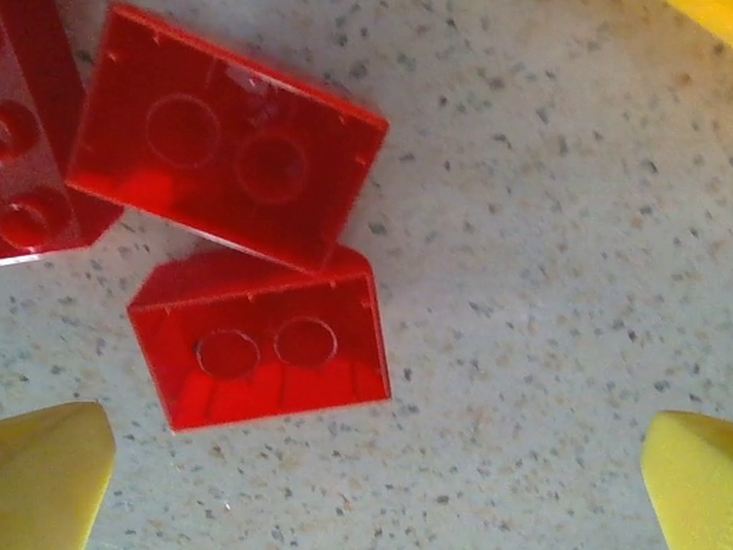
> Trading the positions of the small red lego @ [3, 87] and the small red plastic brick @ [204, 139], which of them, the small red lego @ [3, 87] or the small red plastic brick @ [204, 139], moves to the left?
the small red plastic brick
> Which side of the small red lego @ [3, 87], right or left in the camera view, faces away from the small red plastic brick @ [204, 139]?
left
